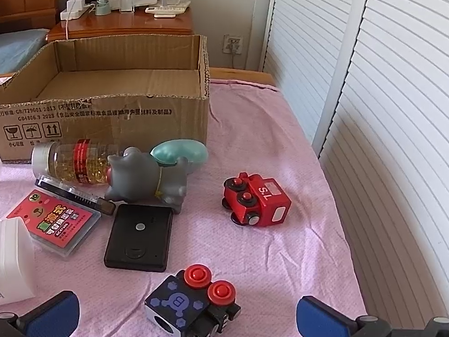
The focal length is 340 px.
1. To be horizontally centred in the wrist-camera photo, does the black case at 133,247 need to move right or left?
Right
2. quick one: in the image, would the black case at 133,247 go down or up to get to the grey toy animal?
Up
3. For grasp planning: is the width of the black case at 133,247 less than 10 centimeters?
Yes
